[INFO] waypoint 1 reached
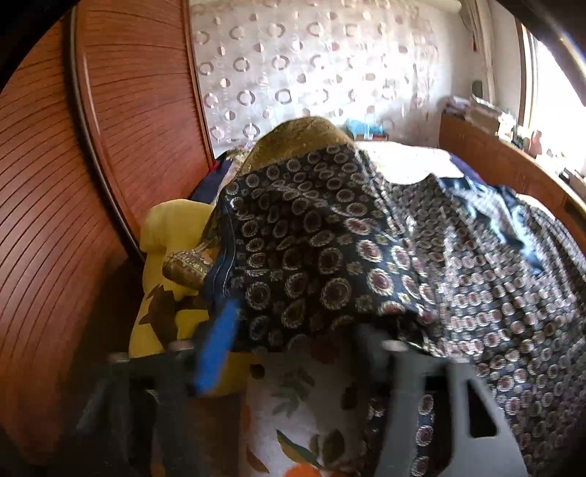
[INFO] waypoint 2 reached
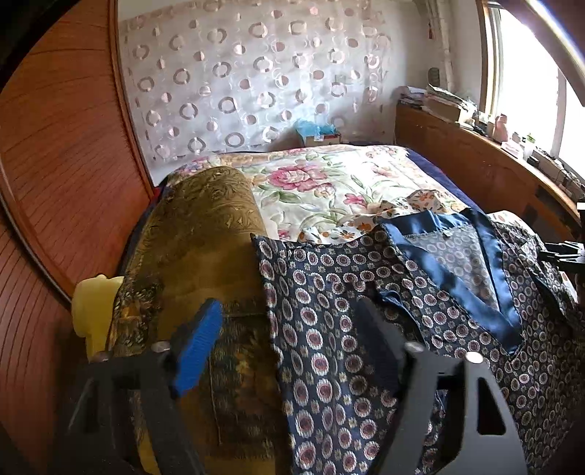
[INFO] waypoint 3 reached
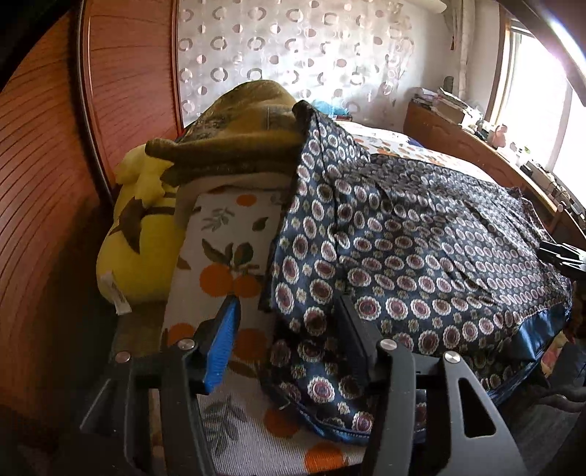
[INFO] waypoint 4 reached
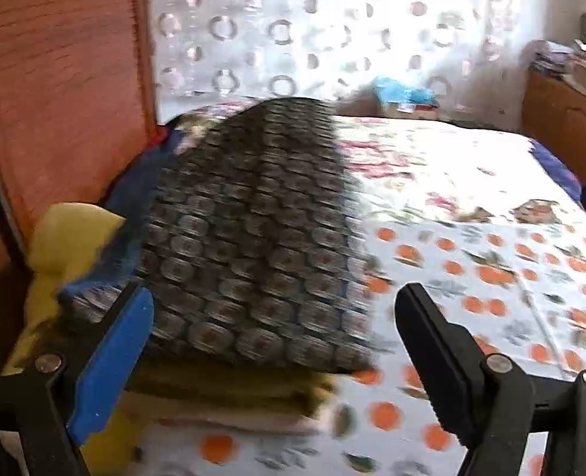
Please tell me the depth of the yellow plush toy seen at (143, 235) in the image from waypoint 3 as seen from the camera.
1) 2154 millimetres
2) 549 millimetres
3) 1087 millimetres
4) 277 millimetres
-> 4
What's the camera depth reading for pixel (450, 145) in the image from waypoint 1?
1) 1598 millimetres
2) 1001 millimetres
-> 1
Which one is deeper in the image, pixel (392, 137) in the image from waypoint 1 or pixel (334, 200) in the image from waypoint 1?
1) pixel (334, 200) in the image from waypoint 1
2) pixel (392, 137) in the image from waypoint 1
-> 2
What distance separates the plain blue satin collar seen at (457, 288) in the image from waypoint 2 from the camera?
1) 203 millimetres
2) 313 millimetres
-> 1
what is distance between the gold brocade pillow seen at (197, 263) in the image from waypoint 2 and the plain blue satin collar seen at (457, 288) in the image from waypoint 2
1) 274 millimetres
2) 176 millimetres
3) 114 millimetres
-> 1
